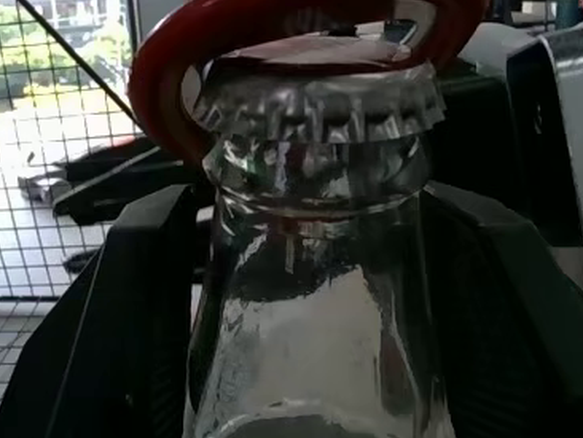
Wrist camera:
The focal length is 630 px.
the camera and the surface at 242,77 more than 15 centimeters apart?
no
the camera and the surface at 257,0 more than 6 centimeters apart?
yes
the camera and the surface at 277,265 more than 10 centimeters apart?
no
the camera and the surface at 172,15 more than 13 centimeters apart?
no
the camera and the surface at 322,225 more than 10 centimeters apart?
no
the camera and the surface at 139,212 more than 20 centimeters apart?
no
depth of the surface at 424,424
8.8 centimeters
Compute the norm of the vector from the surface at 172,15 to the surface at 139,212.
2.8 centimeters
